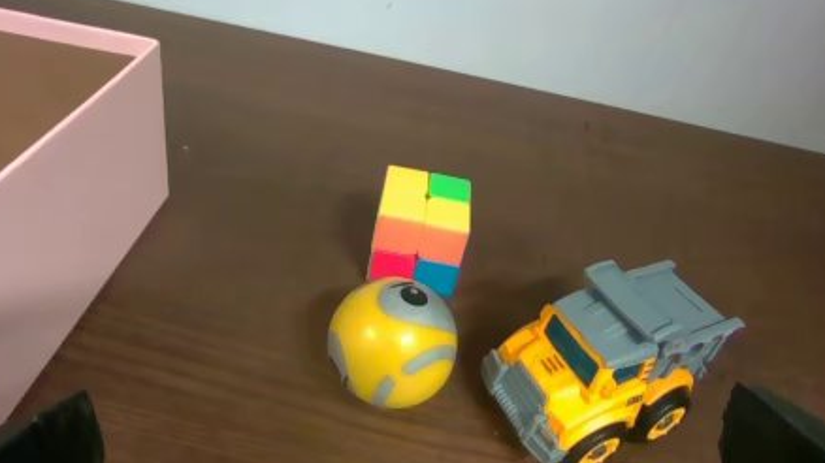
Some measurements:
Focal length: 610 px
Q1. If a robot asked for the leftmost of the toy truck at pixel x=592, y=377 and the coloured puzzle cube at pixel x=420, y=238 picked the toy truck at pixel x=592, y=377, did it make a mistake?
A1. yes

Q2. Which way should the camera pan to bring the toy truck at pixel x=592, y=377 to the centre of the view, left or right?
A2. right

